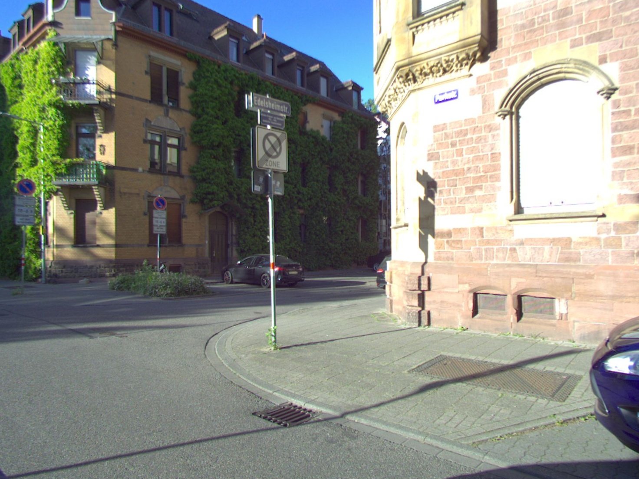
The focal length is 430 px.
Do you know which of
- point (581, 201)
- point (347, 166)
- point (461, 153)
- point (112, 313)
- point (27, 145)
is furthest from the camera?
point (347, 166)

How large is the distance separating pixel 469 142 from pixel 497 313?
2.77 metres

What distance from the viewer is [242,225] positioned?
81.2ft

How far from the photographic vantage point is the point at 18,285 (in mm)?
21140

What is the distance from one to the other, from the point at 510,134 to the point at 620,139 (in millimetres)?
1453

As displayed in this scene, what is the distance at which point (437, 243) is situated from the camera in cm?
764

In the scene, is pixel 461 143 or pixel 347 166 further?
pixel 347 166

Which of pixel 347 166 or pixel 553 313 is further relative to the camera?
pixel 347 166

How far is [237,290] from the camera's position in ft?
61.6

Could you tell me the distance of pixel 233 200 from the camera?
79.2 ft

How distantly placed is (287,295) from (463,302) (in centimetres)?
1018

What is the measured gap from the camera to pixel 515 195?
6878 mm

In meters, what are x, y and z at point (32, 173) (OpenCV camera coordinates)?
(-13.22, -2.95, 20.05)

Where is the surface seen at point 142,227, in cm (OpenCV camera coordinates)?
(-845, -56, 2068)

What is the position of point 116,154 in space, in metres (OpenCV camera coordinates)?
(-9.25, -3.79, 19.87)

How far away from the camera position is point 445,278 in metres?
7.44

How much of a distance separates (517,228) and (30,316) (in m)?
11.1

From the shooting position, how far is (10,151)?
2263 cm

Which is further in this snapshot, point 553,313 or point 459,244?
point 459,244

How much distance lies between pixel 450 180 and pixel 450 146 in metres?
0.58

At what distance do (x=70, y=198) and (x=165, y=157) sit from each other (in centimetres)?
467

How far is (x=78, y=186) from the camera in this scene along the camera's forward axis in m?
18.9

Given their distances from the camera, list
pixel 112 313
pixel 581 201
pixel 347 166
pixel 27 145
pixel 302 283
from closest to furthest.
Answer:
pixel 581 201
pixel 112 313
pixel 302 283
pixel 27 145
pixel 347 166
